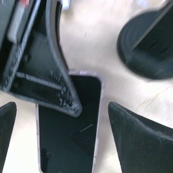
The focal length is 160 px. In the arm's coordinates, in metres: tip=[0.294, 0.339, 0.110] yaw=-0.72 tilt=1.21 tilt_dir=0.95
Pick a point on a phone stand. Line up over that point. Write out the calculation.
Phone stand: at (160, 54)
Where the gripper would land: (65, 107)
Offset right in the image ≈ 0.084 m
Offset up in the image ≈ 0.031 m
Image right, in the arm's axes = (cos(yaw), sin(yaw)) = (cos(-0.72), sin(-0.72)) = (0.752, -0.659)
Image up, in the arm's axes = (-sin(yaw), cos(yaw)) = (0.659, 0.752)
Move = offset right × image right + offset up × image up = 0.084 × (0.752, -0.659) + 0.031 × (0.659, 0.752) = (0.084, -0.032) m
New position = tip + move = (0.294, 0.339) + (0.084, -0.032) = (0.378, 0.307) m
Distance to move = √(0.084² + (-0.032)²) = 0.090 m
Lined up to begin with (within 0.02 m)? 0.090 ≥ 0.02, so no
